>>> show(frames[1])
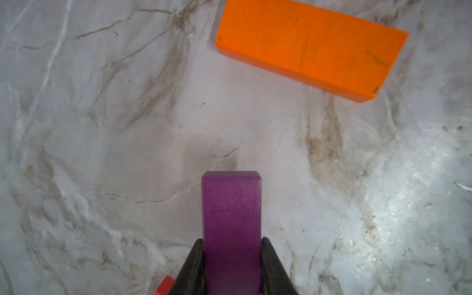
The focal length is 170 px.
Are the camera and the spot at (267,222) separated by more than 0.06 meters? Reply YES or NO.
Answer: YES
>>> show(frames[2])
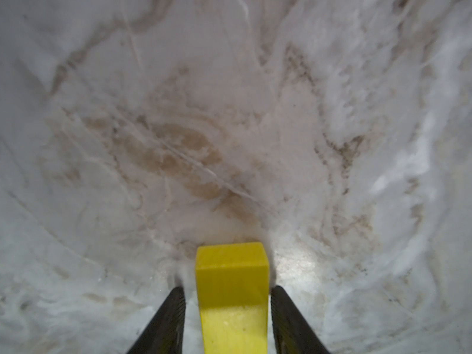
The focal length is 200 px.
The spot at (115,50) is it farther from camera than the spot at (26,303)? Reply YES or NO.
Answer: NO
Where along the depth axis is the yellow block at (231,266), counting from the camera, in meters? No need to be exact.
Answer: 0.07 meters
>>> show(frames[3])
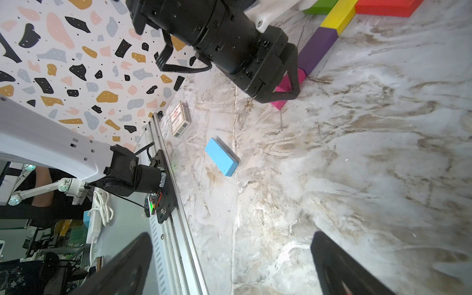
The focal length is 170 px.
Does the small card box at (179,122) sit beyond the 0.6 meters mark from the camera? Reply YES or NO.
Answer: NO
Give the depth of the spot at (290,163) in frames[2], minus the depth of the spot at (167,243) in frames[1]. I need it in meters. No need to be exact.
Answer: -0.06 meters
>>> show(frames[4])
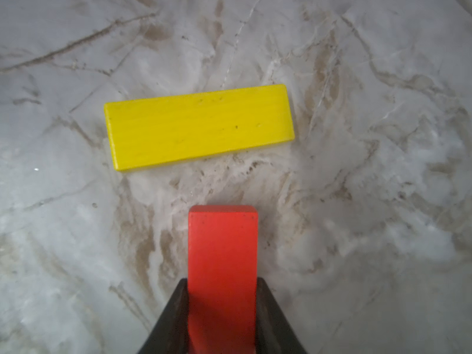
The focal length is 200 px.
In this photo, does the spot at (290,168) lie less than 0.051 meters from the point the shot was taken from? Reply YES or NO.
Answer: NO
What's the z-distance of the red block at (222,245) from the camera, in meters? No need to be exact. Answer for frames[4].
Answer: 0.08 meters
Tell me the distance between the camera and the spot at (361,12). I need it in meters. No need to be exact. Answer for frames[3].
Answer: 0.22 meters
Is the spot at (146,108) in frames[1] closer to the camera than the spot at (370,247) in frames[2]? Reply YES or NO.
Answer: NO
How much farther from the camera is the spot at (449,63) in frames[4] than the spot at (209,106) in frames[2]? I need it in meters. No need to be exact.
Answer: 0.09 meters
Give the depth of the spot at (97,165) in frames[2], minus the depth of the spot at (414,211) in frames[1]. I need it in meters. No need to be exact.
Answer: -0.02 meters
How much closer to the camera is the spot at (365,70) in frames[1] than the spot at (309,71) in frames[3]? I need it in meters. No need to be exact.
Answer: 0.16 meters
